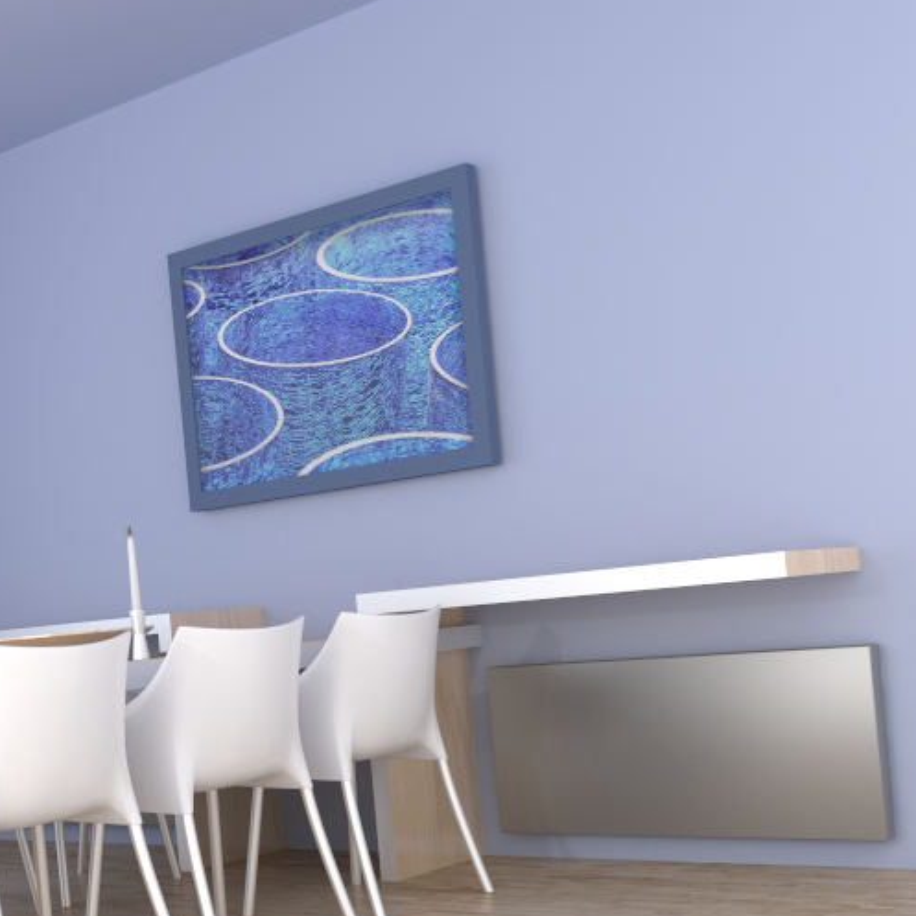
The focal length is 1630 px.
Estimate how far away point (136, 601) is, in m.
4.08
